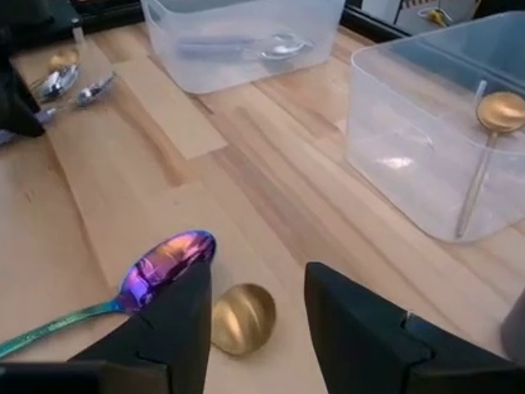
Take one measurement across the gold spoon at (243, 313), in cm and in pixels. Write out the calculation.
Physical span ~ 3.8 cm
Edges: (242, 357), (245, 283)
Span in the image = sqrt((245 - 242)**2 + (357 - 283)**2) = 74 px
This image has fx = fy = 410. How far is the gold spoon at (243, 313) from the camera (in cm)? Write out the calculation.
Distance from the camera = focal length * physical span / span in the image = 410 * 3.8 / 74 = 21.1 cm
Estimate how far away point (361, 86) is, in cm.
28.1
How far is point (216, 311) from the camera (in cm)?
22.6
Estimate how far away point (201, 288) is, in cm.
8.8
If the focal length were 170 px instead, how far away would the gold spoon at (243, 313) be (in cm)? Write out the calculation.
Distance from the camera = focal length * physical span / span in the image = 170 * 3.8 / 74 = 8.7 cm
